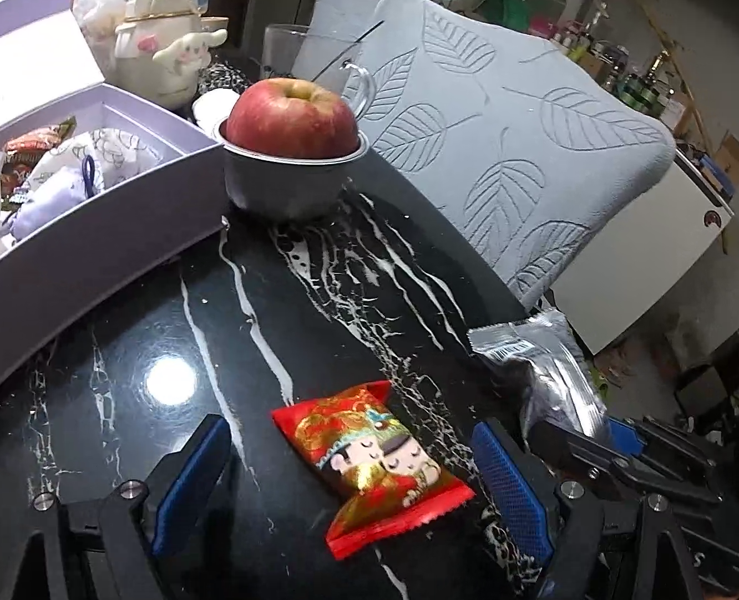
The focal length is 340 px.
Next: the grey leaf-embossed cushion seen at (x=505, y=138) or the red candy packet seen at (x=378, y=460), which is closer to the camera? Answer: The red candy packet
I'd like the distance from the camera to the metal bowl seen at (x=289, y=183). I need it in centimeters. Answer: 17.3 centimeters
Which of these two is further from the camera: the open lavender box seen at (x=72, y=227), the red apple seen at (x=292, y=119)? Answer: The red apple
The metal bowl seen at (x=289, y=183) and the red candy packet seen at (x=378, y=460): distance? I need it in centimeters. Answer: 14.3 centimeters
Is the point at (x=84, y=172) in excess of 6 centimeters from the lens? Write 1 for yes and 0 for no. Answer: 1
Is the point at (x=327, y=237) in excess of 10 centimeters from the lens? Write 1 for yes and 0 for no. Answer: 1
